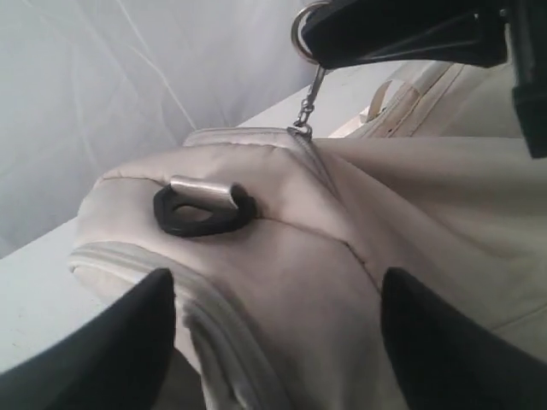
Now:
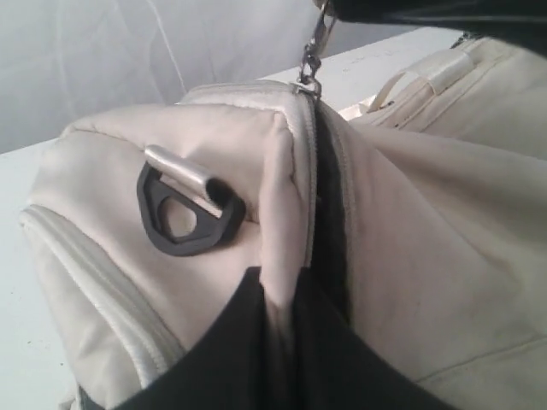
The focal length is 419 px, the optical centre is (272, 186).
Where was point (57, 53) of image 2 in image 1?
[81, 130]
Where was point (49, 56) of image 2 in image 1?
[75, 134]
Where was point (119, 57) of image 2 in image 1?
[135, 121]
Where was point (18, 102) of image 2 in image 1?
[55, 180]
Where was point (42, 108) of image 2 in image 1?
[76, 182]
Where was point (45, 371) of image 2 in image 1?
out of view
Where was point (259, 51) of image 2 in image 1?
[260, 86]
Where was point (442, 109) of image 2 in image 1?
[430, 108]
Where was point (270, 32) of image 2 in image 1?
[267, 66]
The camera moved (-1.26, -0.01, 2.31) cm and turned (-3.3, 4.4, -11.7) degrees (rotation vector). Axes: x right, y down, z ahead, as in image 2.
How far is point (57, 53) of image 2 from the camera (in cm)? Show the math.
Same point in image 1: (81, 130)
Lens distortion: small
With the camera's turn undone = (81, 130) rotated by (3.3, -4.4, 11.7) degrees = (57, 60)
Shift in y = 60 - 53 = 7 px, too small to triangulate
Depth by eye ~ 50.6 cm
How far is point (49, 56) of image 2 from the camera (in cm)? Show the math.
Same point in image 1: (75, 134)
Lens distortion: small
With the camera's turn undone = (75, 134) rotated by (3.3, -4.4, 11.7) degrees = (50, 62)
Shift in y = 62 - 56 = 6 px, too small to triangulate
Depth by eye ~ 50.5 cm
